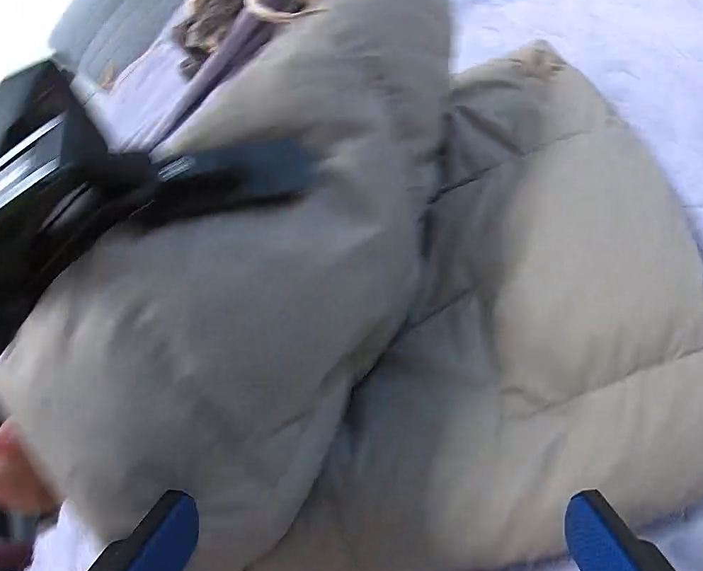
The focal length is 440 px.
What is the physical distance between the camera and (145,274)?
0.12 meters

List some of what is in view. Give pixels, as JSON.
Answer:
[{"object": "jacket", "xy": [569, 327]}]

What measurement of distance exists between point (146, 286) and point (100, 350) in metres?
0.02

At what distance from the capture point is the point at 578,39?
0.28 m

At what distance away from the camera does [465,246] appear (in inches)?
8.21

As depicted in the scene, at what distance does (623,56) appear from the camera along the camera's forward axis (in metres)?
0.25

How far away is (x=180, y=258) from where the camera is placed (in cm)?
12.6

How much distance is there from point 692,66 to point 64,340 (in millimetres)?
377

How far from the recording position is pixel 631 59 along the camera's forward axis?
0.811ft

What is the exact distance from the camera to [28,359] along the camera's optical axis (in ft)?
0.36

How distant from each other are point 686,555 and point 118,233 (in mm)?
238

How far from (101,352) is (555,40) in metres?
0.38

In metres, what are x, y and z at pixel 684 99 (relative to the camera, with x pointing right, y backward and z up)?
(0.209, -0.206, 0.137)

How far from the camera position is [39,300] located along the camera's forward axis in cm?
11.6

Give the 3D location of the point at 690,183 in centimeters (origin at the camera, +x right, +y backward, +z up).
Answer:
(18.7, -18.8, 6.9)
